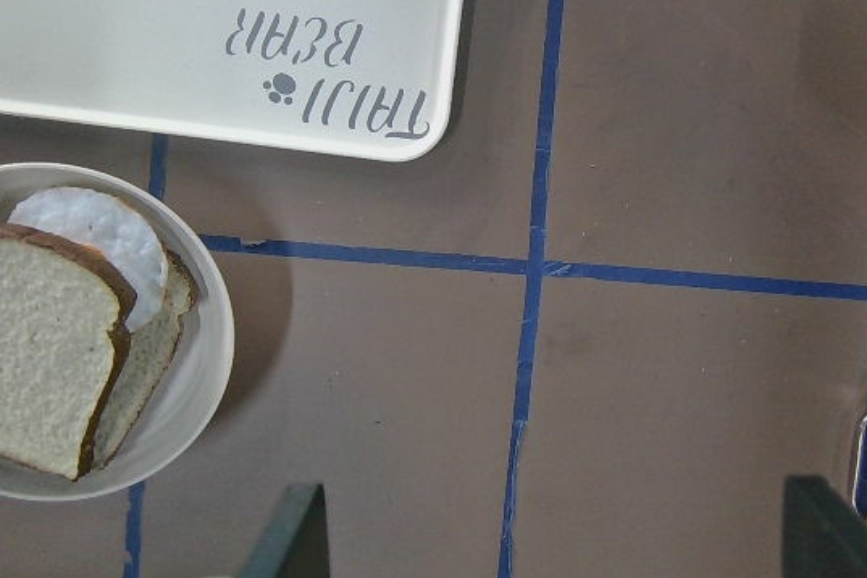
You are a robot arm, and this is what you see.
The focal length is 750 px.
The side-to-side move that centers the gripper on the plate located at column 184, row 402 is 20.4 cm left.
From the hand's current position, the bread located at column 55, row 302 is to the left.
The distance from the camera to the bread located at column 55, row 302 is 42.3 cm.
